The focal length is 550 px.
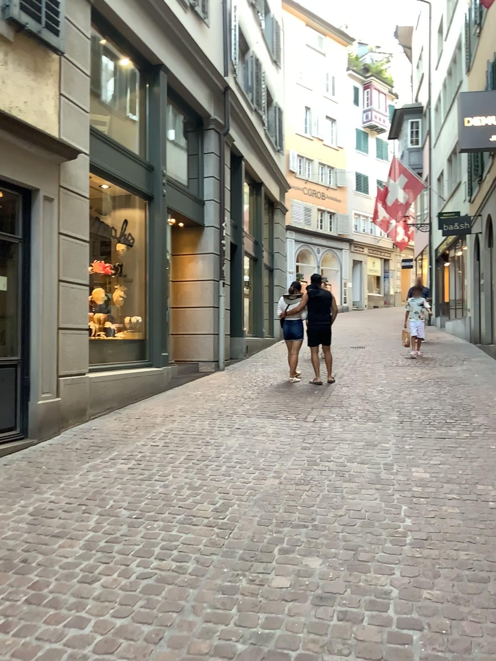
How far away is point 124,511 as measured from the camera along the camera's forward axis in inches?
133

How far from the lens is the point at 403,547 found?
9.25 feet

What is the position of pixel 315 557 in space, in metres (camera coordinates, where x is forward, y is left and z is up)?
(2.74, -0.34, -1.17)

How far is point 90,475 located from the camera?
13.3ft

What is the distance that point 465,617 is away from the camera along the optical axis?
223cm

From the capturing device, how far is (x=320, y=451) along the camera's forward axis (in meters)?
4.56

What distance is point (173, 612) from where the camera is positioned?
2.32m

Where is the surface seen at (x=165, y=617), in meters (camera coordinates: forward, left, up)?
(2.28, 0.34, -1.22)

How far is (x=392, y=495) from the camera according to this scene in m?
3.54

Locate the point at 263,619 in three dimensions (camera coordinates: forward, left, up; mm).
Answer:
(2238, -67, -1206)

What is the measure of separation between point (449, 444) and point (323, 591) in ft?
8.60

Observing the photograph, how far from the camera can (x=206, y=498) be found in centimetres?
359

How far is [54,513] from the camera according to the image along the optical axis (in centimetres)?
336

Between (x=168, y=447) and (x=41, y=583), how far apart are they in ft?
7.30
